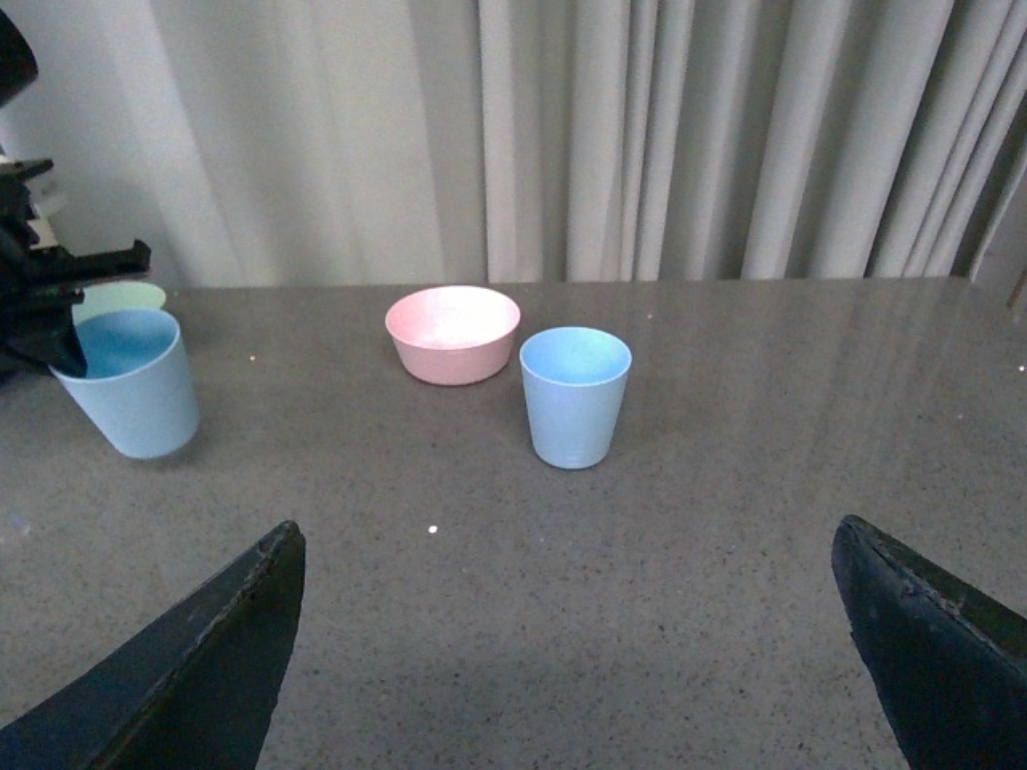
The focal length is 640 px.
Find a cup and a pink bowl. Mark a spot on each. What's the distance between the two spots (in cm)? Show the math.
Cup: pixel (575, 368), depth ~ 48.4 cm
Pink bowl: pixel (451, 332), depth ~ 63.0 cm
Gap across the image ~ 11.5 cm
Depth gap = 63.0 - 48.4 = 14.6 cm
Total distance = sqrt(gap across the image**2 + depth gap**2) = sqrt(11.5**2 + 14.6**2) = 18.6 cm
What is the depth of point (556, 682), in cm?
33.0
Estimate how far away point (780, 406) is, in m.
0.536
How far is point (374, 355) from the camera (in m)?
0.612
